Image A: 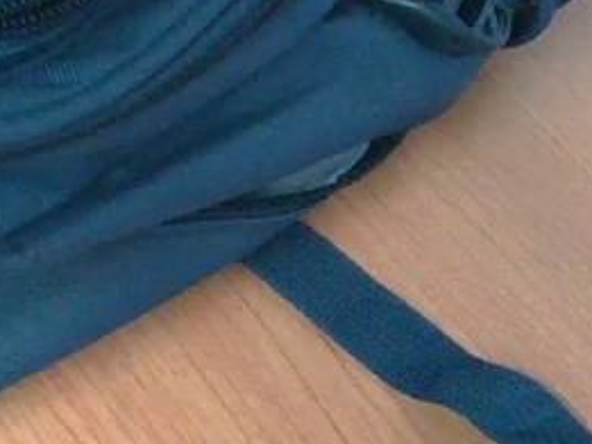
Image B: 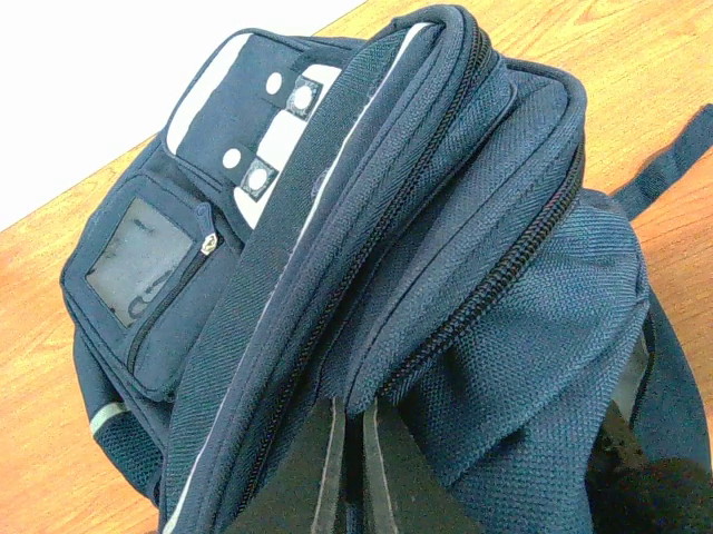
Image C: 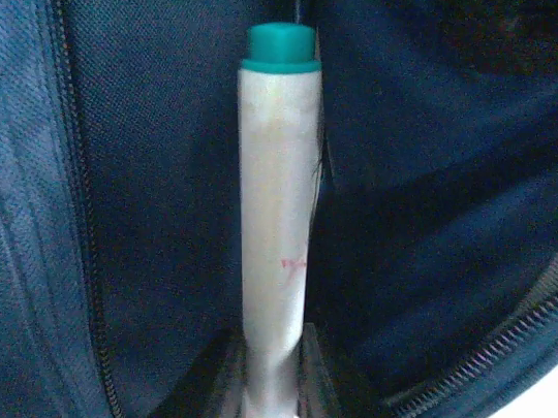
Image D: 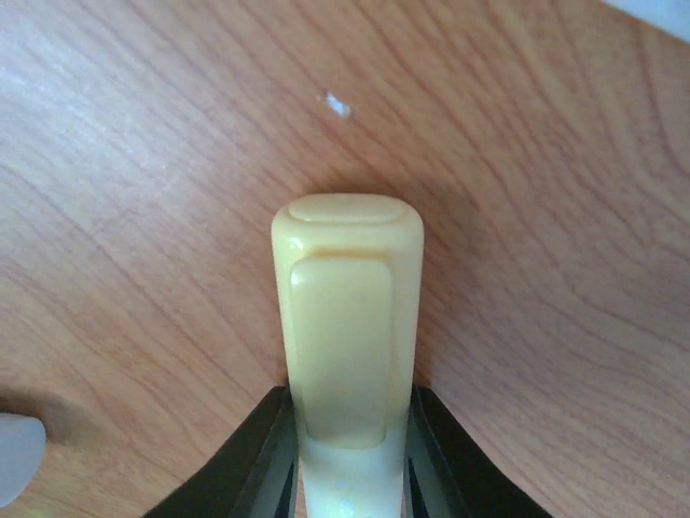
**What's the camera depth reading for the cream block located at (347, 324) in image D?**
roughly 69 millimetres

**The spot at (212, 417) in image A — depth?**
roughly 236 millimetres

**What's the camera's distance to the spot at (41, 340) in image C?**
roughly 95 millimetres

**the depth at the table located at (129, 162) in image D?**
roughly 71 millimetres

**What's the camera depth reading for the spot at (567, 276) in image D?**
roughly 77 millimetres

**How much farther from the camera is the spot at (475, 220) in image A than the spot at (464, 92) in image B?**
171 millimetres

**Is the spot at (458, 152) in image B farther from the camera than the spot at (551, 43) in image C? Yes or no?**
yes

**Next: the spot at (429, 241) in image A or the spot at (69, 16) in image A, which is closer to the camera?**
the spot at (69, 16) in image A

